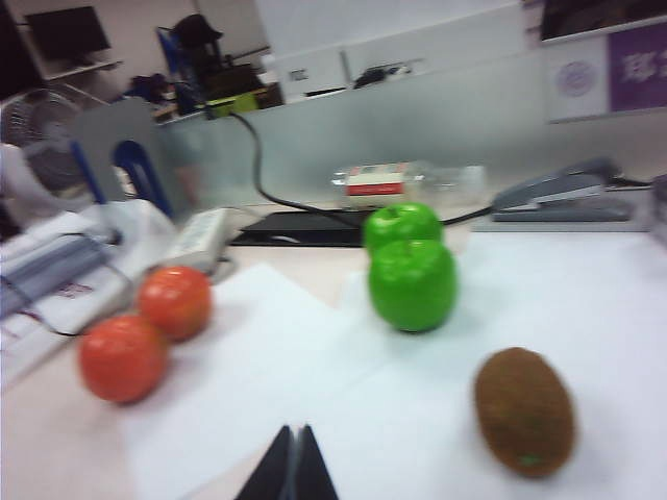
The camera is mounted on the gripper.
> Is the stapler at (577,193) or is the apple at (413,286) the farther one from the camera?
stapler
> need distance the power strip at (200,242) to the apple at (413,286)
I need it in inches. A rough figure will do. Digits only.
15
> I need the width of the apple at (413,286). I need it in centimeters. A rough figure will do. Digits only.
7
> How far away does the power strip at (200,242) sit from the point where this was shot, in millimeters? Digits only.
654
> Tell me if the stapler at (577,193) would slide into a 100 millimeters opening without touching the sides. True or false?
true
